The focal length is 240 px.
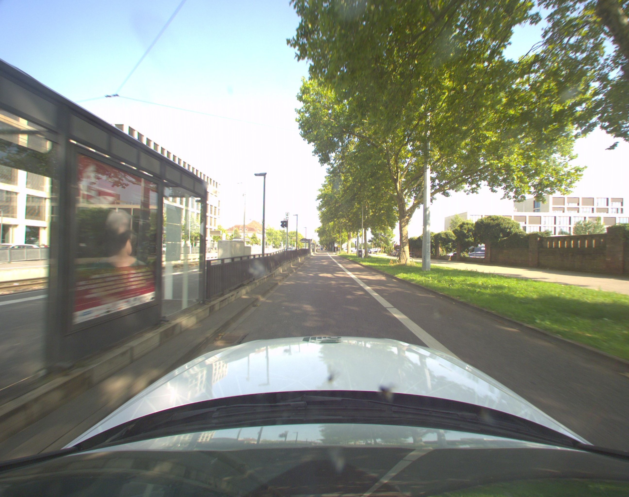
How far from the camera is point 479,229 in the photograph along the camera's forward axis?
23.2m

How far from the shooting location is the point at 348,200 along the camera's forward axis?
2628 cm

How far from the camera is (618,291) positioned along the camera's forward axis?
8.01 metres

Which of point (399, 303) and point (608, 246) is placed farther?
point (608, 246)

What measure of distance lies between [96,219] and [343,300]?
36641 mm

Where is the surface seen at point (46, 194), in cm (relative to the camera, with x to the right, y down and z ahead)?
(-3513, -661, 3031)

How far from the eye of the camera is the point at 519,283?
30.6ft

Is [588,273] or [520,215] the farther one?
[520,215]

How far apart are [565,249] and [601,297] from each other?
1211cm

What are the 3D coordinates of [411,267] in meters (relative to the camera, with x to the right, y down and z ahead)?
(6.70, 1.44, 16.94)

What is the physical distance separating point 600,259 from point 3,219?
5274 cm

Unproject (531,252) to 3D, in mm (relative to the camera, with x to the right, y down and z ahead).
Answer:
(15837, 367, 17503)

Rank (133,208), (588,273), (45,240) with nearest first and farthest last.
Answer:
(588,273) → (45,240) → (133,208)

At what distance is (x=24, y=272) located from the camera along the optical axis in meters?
10.5

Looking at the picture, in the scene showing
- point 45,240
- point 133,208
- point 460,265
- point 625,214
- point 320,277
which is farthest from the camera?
point 625,214

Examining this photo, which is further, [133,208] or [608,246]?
[133,208]

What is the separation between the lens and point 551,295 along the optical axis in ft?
22.0

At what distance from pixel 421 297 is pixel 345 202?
2022cm

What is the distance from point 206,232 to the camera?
503cm

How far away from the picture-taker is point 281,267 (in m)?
14.0

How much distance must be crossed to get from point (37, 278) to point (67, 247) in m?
6.93

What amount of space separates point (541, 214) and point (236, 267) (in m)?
102

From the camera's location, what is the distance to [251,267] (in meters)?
8.33
